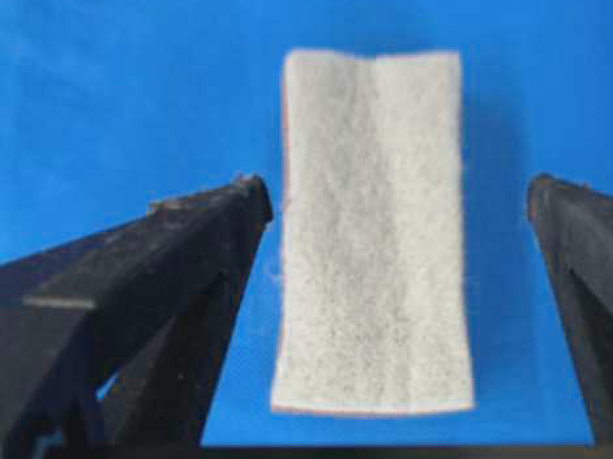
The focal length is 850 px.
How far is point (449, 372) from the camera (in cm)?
23.8
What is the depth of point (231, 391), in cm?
26.2
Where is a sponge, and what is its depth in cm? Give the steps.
Pixel: (372, 343)
Edges: (372, 415), (375, 58)
Size in pixels = √((375 - 372)² + (415 - 58)²) = 357 px
True size ≈ 10.8 cm
Depth = focal length · true size / size in pixels = 850 · 10.8 / 357 = 25.7 cm
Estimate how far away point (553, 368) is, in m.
0.268
